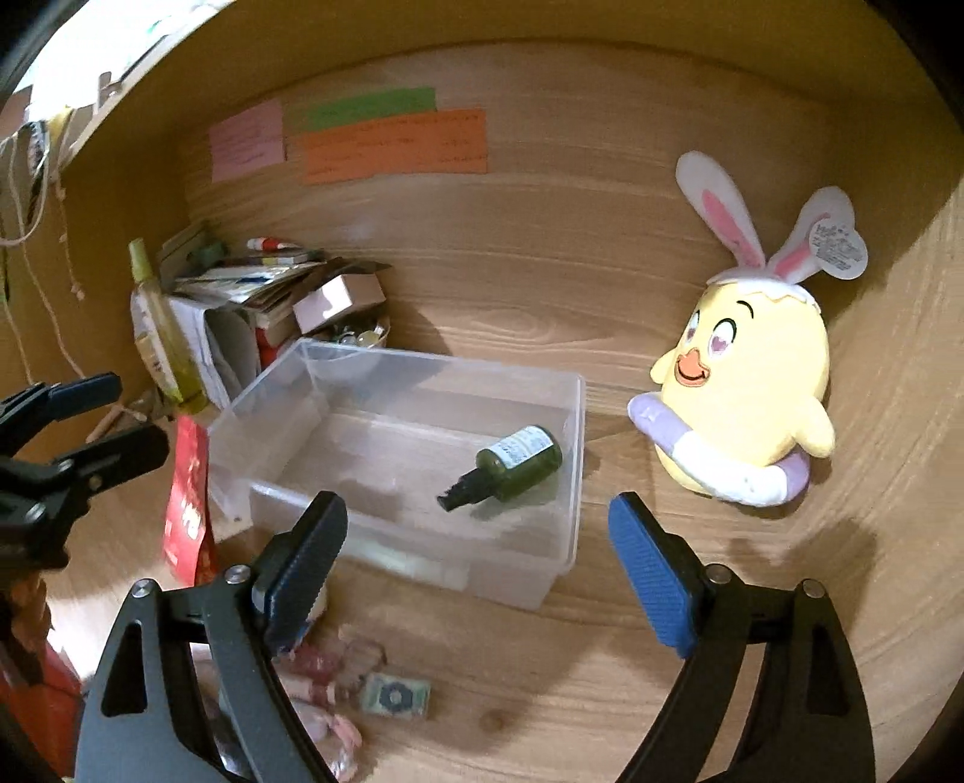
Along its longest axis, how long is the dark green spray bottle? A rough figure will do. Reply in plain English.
The estimated length of the dark green spray bottle is 9 centimeters.
